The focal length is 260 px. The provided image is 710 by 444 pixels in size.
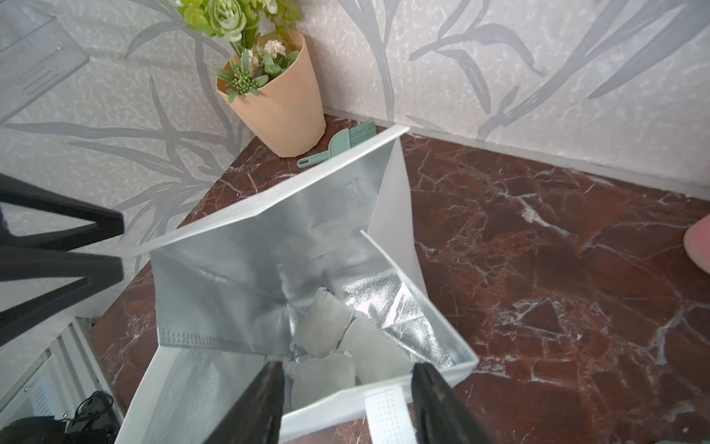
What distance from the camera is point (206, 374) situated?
0.211m

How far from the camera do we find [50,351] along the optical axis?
1.740 feet

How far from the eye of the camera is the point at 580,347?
319 mm

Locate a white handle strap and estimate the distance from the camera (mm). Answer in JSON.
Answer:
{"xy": [388, 418], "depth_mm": 123}

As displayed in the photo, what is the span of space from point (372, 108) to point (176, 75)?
1.500 feet

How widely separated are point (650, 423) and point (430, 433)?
0.373 meters

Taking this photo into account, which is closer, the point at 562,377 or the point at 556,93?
the point at 562,377

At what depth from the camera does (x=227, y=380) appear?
0.233m

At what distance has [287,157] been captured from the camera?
24.73 inches

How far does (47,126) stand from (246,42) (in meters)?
0.386

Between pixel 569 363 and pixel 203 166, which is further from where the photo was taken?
pixel 203 166

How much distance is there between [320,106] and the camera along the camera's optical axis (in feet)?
1.928

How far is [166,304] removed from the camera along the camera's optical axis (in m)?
0.192

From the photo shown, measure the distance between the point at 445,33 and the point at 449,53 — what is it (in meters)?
0.030

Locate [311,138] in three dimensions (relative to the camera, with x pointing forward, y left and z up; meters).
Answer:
(0.598, 0.103, 0.180)

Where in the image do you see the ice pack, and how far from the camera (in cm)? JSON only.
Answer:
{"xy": [326, 327], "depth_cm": 38.0}

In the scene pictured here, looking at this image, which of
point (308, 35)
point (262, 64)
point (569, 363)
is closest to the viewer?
point (569, 363)

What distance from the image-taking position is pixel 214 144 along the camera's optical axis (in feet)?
2.298

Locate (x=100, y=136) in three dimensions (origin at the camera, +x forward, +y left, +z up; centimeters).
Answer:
(50.8, 52.0, 16.2)
